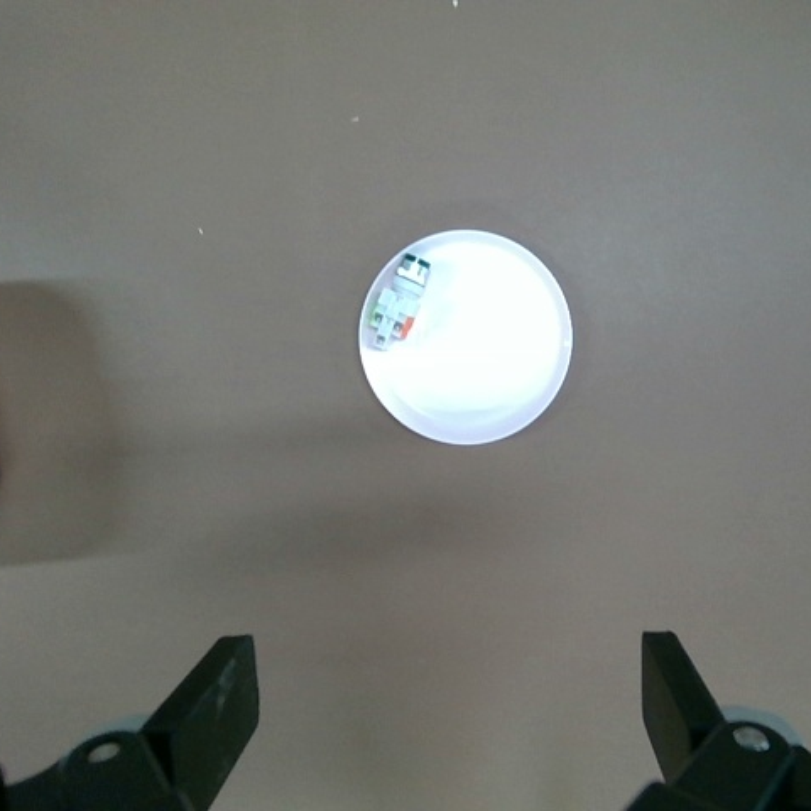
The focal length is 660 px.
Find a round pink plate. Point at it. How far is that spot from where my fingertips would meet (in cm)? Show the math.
Where the fingertips would meet: pixel (449, 646), depth: about 16.4 cm
Round pink plate: pixel (489, 364), depth: about 58.5 cm
Ahead = object depth - fingertip depth = 58.5 - 16.4 = 42.1 cm
Right of the fingertips: about 0.8 cm
Down from the fingertips: about -9.9 cm
Straight-line distance = sqrt(ahead^2 + right^2 + down^2) = sqrt(42.1^2 + 0.8^2 + (-9.9)^2) = 43.3 cm
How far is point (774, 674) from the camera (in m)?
0.616
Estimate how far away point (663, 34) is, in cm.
55.1
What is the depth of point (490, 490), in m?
0.599
